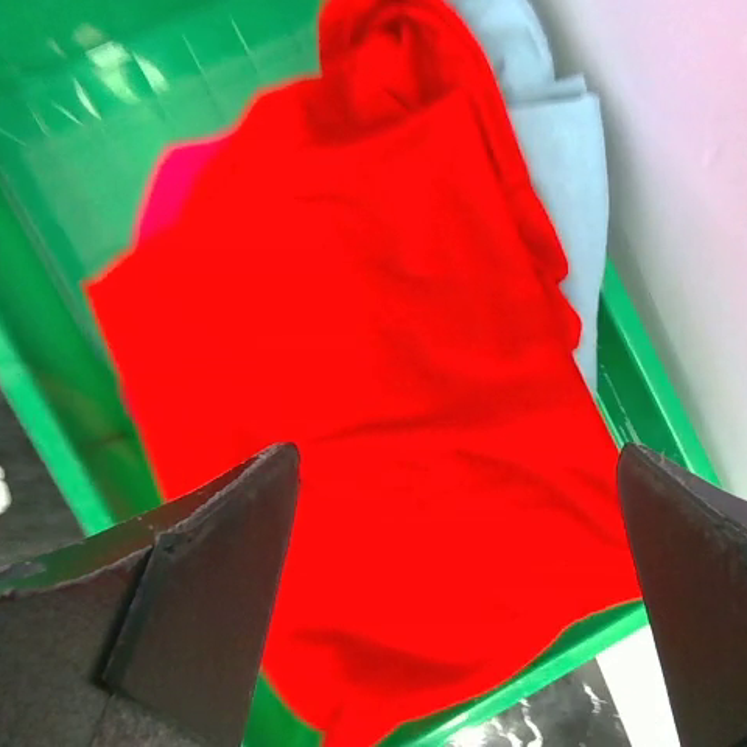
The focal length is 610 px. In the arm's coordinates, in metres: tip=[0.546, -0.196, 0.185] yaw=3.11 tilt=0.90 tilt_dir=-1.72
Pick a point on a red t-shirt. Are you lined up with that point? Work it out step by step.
Red t-shirt: at (377, 405)
Spot straight below the gripper: (427, 437)
Error right in the picture ≈ -0.018 m
Error up in the picture ≈ 0.011 m
Picture right, in the arm's axes = (cos(yaw), sin(yaw)) = (cos(3.11), sin(3.11)) = (-1.000, 0.032)
Picture up, in the arm's axes = (-sin(yaw), cos(yaw)) = (-0.032, -1.000)
Move = error right × picture right + error up × picture up = -0.018 × (-1.000, 0.032) + 0.011 × (-0.032, -1.000) = (0.018, -0.012) m
Target = tip + move = (0.546, -0.196) + (0.018, -0.012) = (0.564, -0.208) m
Length of the move = √(0.018² + (-0.012)²) = 0.022 m
Lined up (within 0.02 m)? 0.022 ≥ 0.02, so no
